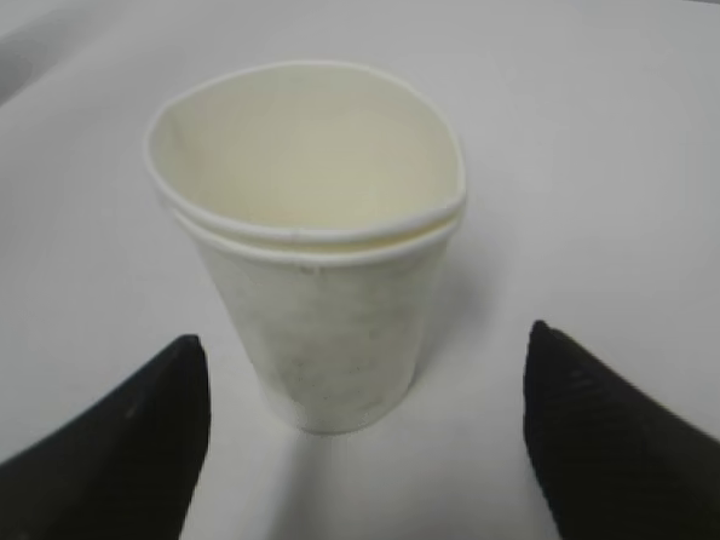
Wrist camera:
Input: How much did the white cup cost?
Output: The photo can't show what the cup cost, so I can't tell.
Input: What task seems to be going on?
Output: The gripper seems to be approaching the paper cups to pick them up.
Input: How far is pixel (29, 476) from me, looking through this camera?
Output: Approximately 7.4 centimeters.
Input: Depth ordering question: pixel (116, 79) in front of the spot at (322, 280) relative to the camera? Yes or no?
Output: No.
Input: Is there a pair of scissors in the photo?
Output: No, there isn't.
